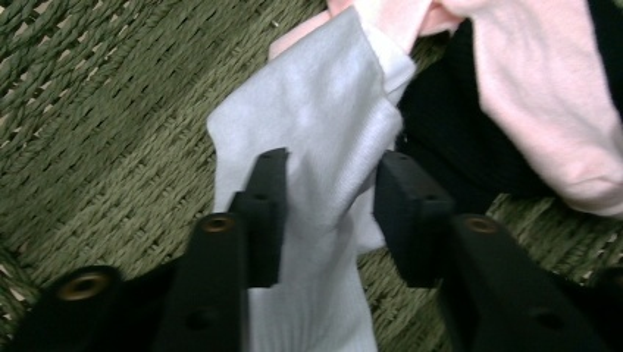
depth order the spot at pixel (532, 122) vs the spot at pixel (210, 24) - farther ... the spot at pixel (210, 24)
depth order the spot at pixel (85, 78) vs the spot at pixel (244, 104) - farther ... the spot at pixel (85, 78)
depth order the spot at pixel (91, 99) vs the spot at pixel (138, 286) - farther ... the spot at pixel (91, 99)
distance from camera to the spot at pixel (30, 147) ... 16.7 cm
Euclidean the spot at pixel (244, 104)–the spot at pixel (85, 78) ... 9.6 cm
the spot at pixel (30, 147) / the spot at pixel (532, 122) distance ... 24.4 cm
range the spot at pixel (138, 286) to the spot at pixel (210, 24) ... 15.3 cm
